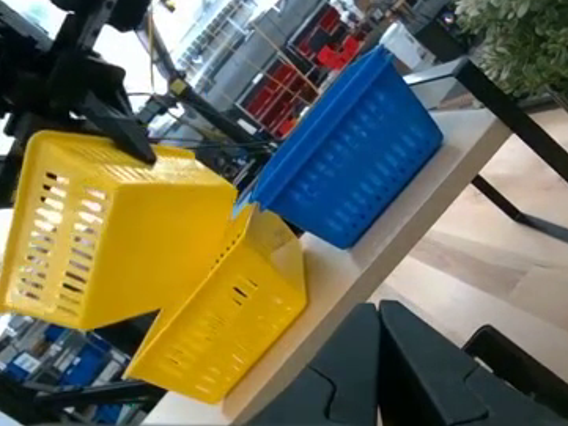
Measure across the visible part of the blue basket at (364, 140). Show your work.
Actual size ~ 9.4 cm
Edges: (294, 222), (408, 88)
Size in pixels = sqrt((408 - 294)**2 + (222 - 88)**2) = 176 px
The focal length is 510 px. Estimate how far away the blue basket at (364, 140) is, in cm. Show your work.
Distance = focal length * actual size / size in pixels = 510 * 9.4 / 176 = 27.2 cm
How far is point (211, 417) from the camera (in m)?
0.300
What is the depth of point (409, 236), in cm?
26.3
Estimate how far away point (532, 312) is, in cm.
37.3
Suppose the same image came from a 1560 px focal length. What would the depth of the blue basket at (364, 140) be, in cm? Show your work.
Distance = focal length * actual size / size in pixels = 1560 * 9.4 / 176 = 83.3 cm
